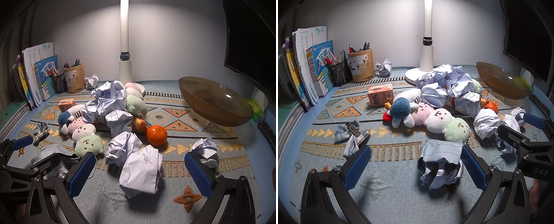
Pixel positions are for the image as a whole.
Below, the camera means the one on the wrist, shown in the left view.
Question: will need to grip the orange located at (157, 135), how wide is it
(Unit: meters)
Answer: 0.038 m

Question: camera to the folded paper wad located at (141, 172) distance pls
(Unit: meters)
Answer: 0.104 m

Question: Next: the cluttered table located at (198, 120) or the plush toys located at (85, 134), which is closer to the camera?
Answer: the plush toys

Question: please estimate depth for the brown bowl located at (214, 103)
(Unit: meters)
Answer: 0.330 m

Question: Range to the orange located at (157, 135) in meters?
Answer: 0.178 m

